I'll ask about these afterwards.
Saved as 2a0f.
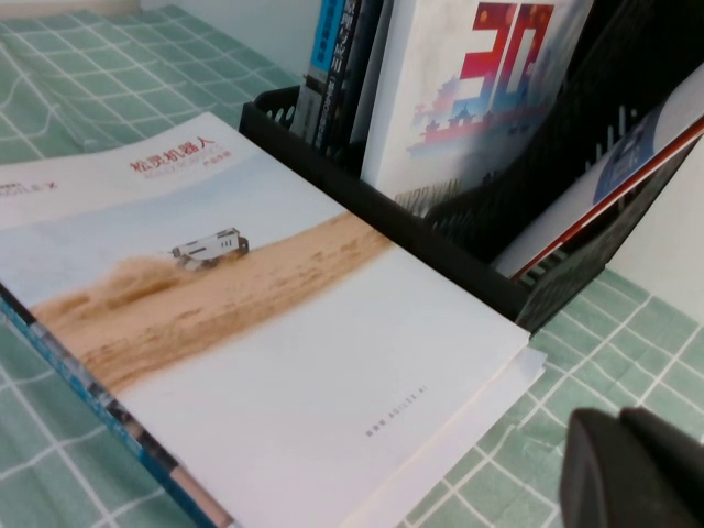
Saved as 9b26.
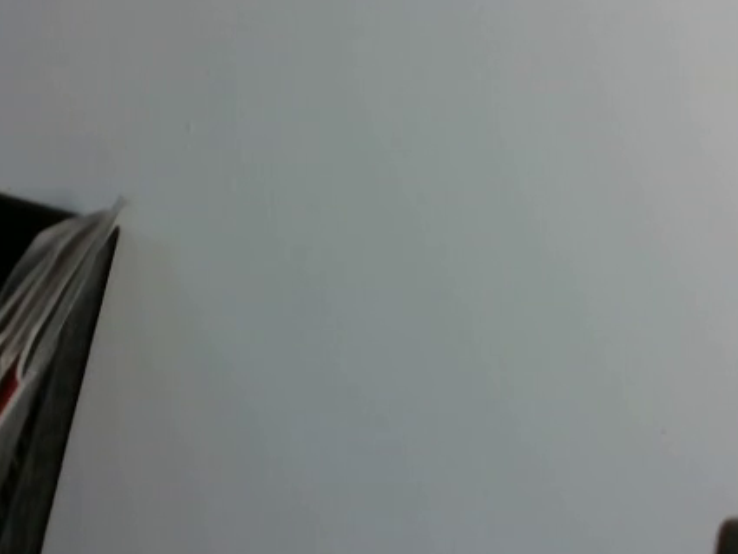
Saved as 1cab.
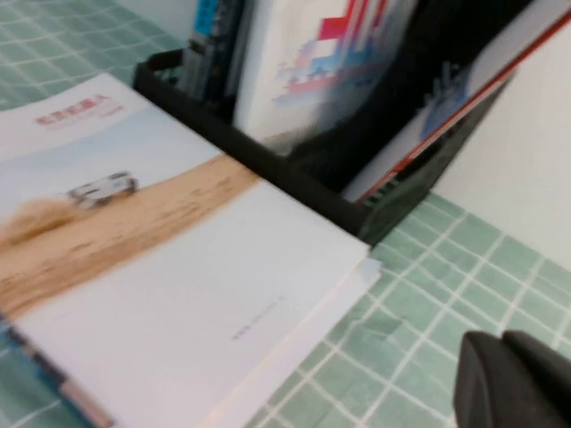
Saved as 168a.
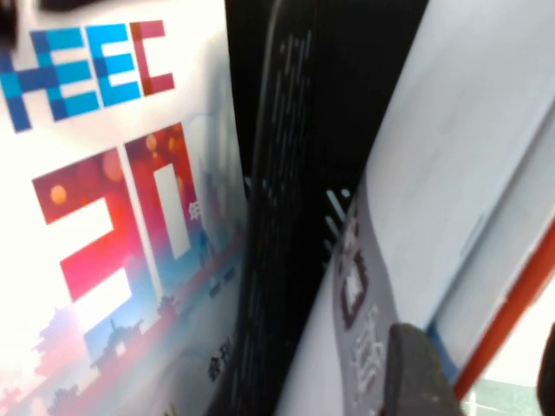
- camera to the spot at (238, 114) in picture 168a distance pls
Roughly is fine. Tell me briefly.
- The camera is 31 centimeters from the spot at (238, 114) in picture 168a.
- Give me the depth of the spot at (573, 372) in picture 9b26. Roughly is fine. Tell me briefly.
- Its depth is about 56 centimeters.
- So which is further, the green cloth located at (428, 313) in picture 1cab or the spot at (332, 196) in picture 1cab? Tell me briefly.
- the green cloth located at (428, 313) in picture 1cab
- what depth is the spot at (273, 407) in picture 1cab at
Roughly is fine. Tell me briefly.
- Close to 35 centimeters.
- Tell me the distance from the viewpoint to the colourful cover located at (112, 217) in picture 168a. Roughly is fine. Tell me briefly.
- The colourful cover located at (112, 217) in picture 168a sits about 21 centimeters away.
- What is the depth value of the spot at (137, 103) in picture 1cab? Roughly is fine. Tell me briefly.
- About 44 centimeters.
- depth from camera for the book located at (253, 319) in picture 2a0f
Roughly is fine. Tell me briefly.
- 35 centimeters, roughly.
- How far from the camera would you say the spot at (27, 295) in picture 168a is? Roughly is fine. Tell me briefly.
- Somewhere near 17 centimeters.
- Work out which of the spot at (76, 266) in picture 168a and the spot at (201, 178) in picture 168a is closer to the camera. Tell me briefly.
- The spot at (76, 266) in picture 168a is closest.
